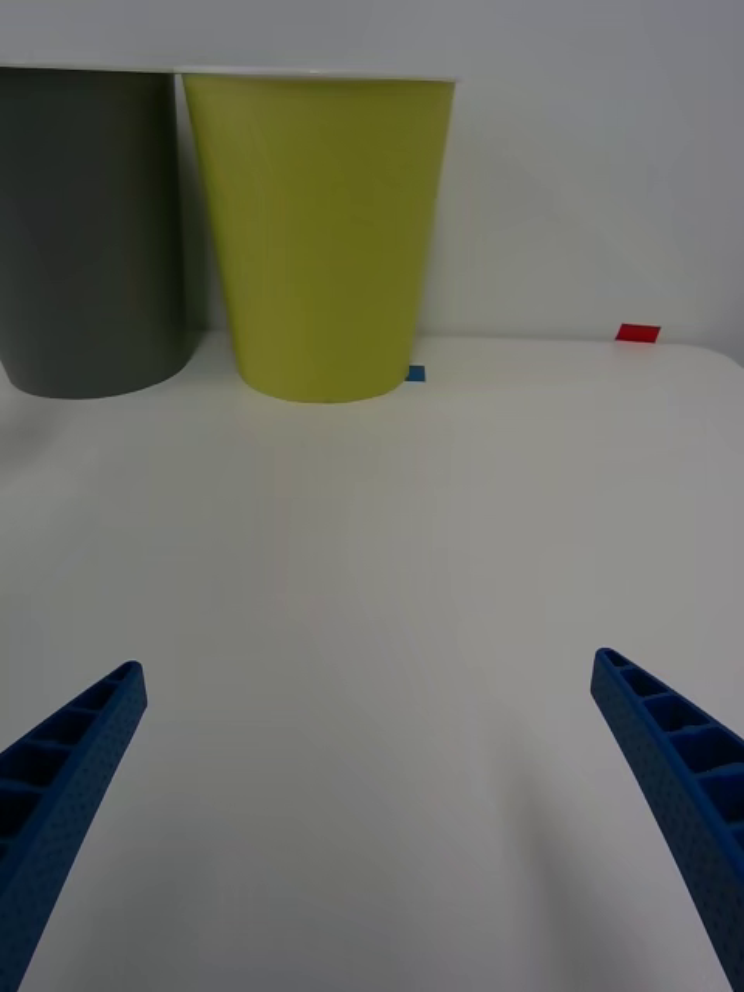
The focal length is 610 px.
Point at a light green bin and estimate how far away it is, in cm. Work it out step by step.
Pixel: (323, 233)
Edges: (311, 401), (319, 79)
Span in the image = √((319 - 311)² + (401 - 79)²) = 322 px
Real span ≈ 22.4 cm
Distance = focal length · real span / span in the image = 610 · 22.4 / 322 = 42.4 cm
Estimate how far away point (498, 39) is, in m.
0.504
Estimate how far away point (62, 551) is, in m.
0.351
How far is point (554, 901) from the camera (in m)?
0.197
